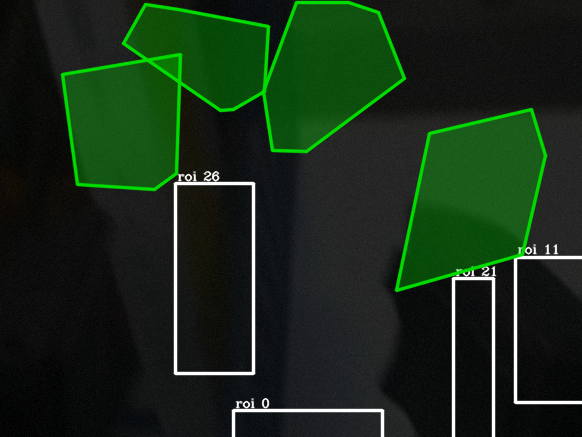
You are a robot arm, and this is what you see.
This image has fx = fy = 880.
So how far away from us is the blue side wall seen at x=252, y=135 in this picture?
21.7cm
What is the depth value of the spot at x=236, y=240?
19.9cm
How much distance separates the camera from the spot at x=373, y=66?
152.8cm
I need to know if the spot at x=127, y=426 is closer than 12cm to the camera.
no
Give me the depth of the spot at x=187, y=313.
16.5cm
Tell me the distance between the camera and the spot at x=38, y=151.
22.3cm
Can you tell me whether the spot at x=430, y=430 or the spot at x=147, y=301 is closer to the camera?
the spot at x=430, y=430
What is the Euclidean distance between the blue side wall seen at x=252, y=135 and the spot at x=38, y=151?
5.6cm
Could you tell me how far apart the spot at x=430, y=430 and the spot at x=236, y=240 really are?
11.1cm
